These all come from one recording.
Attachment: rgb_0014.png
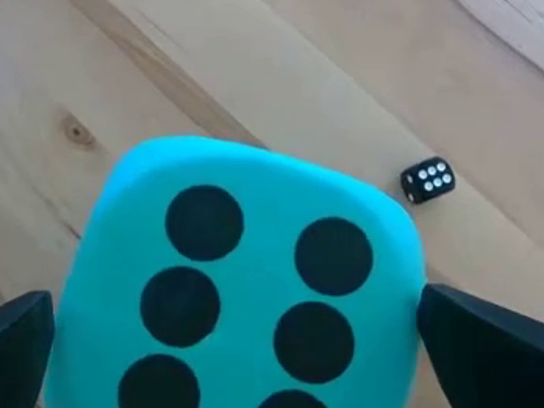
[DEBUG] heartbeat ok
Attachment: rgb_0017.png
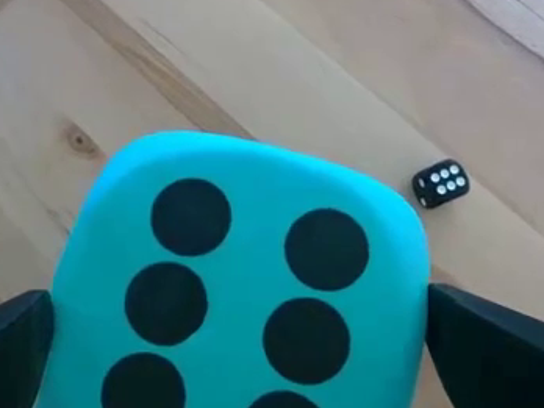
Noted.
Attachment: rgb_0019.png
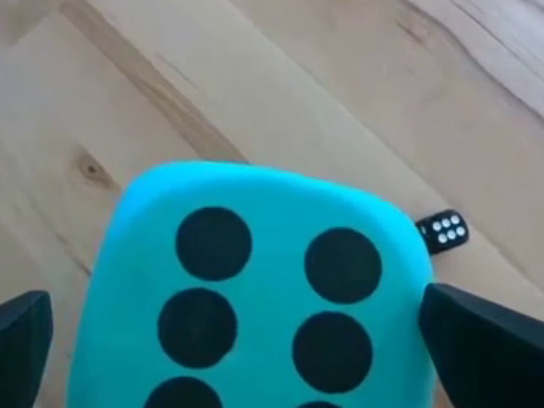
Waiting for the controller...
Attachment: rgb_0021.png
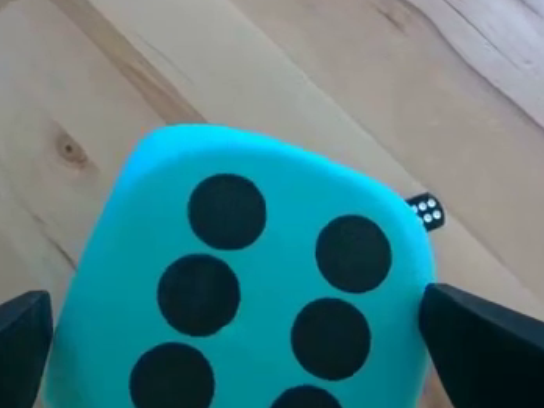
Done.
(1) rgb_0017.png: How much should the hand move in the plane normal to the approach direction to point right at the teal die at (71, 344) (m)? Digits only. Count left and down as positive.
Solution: (0.038, 0.005)
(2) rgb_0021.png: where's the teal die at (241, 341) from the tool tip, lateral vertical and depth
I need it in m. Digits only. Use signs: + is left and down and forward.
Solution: (0.002, 0.002, -0.006)
